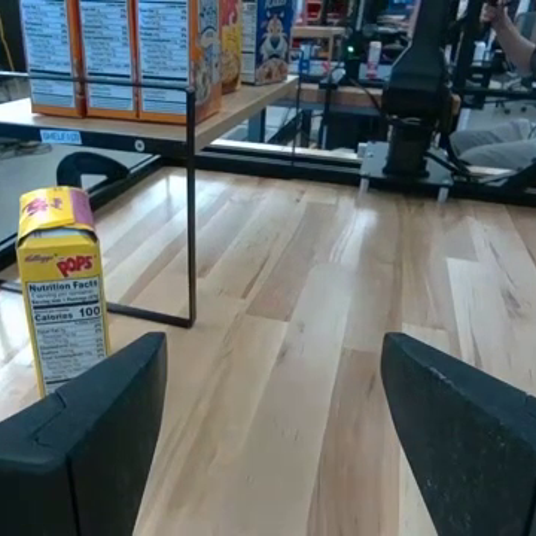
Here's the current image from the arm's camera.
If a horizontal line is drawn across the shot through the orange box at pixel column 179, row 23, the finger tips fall below it.
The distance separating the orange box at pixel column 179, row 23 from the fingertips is 0.28 meters.
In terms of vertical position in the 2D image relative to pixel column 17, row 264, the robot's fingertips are further down.
